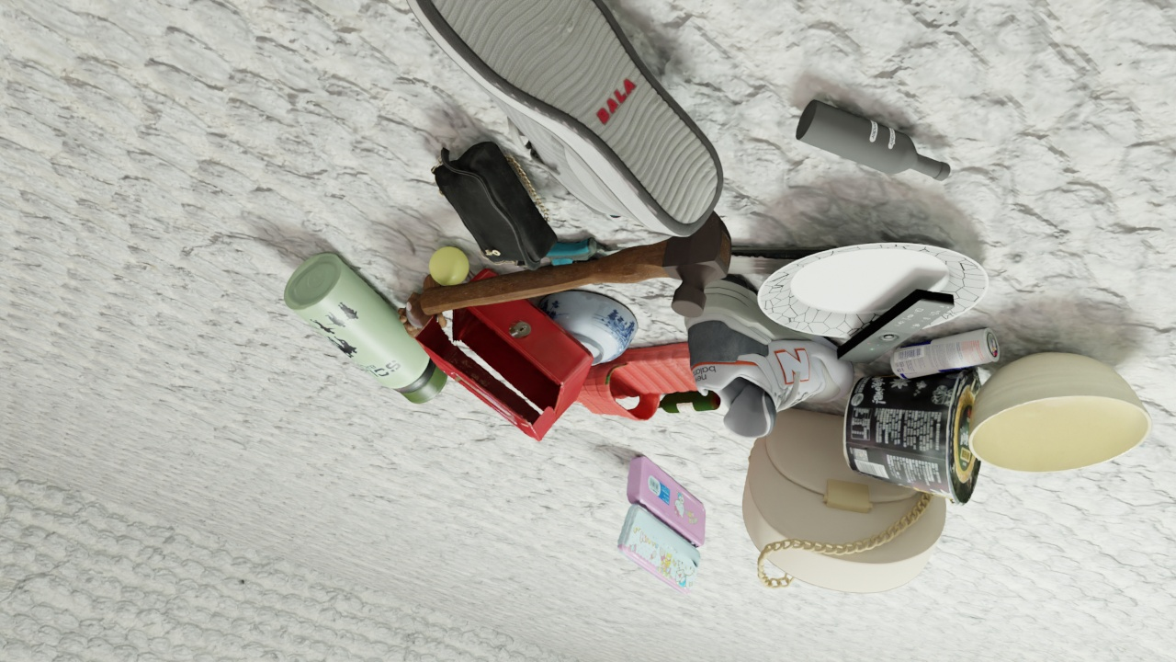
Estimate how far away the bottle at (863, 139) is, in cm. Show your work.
Opposite edges: (799, 118), (949, 174)
True size parallel to the image plane ≈ 11.4 cm
Apparent size = √((949 - 799)² + (174 - 118)²) = 160 px
Focal length ≈ 840 px
Distance = focal length · true size / apparent size = 840 · 11.4 / 160 = 59.9 cm
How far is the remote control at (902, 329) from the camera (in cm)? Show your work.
Opposite edges: (846, 361), (944, 293)
True size parallel to the image plane ≈ 11.0 cm
Apparent size = √((944 - 846)² + (361 - 293)²) = 119 px
Distance = focal length · true size / apparent size = 840 · 11.0 / 119 = 77.6 cm
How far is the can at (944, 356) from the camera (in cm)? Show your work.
Opposite edges: (890, 366), (998, 344)
True size parallel to the image plane ≈ 10.6 cm
Apparent size = √((998 - 890)² + (366 - 344)²) = 110 px
Distance = focal length · true size / apparent size = 840 · 10.6 / 110 = 80.9 cm
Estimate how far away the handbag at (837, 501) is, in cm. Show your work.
Opposite edges: (742, 502), (947, 502)
True size parallel to the image plane ≈ 23.0 cm
Apparent size = 947 - 742 = 205 px
Distance = focal length · true size / apparent size = 840 · 23.0 / 205 = 94.2 cm
